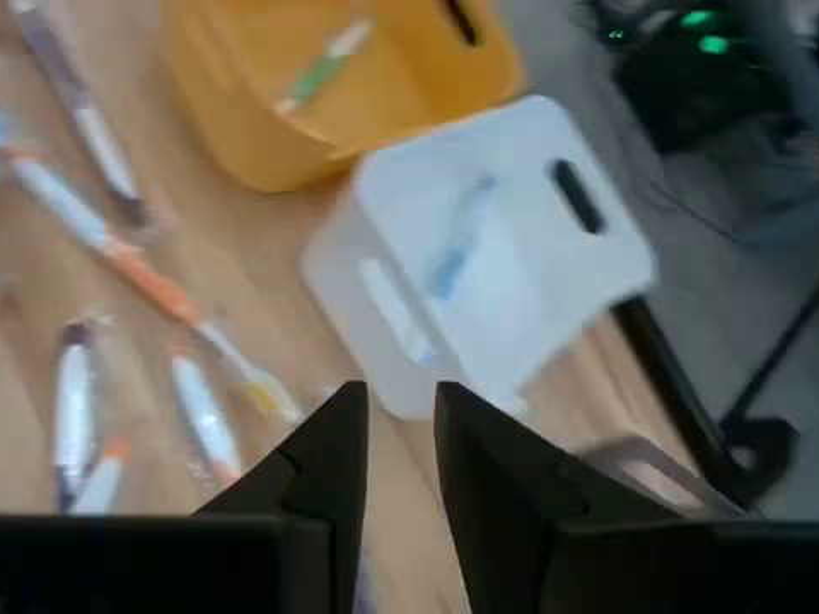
Given the smooth orange bin near (430, 70), is the white bin near (461, 272) down or up from it in the picture?
=> down
Fingers open to 30 centimeters. Is the white bin near (461, 272) narrow enough for them? True or false?
=> true
